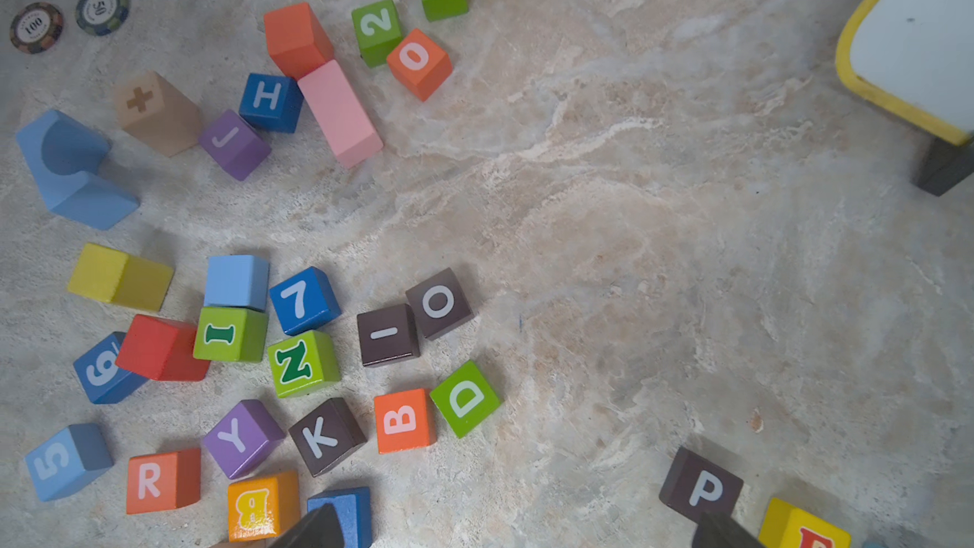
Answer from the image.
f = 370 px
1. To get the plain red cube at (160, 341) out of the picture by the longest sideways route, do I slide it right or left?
Right
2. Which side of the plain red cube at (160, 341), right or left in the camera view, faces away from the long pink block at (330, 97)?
Left
